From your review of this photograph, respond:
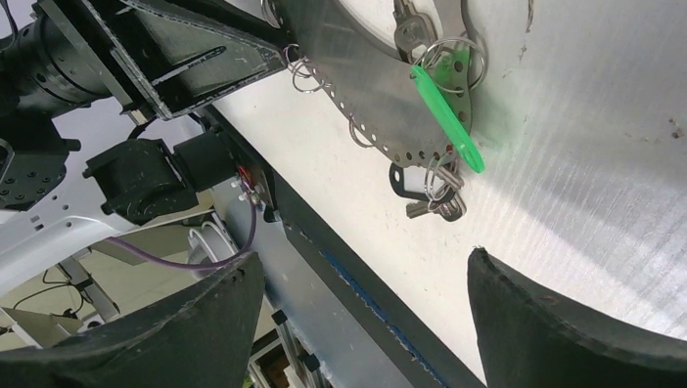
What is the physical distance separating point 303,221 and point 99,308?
0.689 meters

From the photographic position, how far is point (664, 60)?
4.01 inches

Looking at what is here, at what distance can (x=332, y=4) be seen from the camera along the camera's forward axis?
20.7 centimetres

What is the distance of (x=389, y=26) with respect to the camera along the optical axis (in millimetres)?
184

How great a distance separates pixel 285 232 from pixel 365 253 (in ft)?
0.671

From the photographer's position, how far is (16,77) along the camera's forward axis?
0.274m

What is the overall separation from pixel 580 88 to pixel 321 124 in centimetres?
18.7

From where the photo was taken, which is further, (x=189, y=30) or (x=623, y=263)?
(x=189, y=30)

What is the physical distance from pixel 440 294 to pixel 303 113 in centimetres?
15.7

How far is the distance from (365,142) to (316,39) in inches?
2.45

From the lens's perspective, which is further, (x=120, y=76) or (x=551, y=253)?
(x=120, y=76)

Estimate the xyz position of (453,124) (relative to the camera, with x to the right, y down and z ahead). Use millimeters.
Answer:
(41, -25, 154)

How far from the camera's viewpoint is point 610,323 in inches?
3.11

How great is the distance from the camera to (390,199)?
0.843ft

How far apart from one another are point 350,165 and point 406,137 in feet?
0.282

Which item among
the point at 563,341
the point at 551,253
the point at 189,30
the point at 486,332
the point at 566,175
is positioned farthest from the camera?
the point at 189,30

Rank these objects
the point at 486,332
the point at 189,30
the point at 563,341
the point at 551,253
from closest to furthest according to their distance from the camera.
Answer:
the point at 563,341, the point at 486,332, the point at 551,253, the point at 189,30

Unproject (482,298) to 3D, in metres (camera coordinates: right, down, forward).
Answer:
(0.042, 0.032, 0.124)

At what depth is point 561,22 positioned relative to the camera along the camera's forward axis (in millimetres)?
121

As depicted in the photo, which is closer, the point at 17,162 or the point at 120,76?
the point at 120,76

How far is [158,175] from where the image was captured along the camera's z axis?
1.501 ft

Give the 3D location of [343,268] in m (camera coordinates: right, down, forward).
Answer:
(0.001, 0.071, 0.401)

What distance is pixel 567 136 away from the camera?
5.32 inches
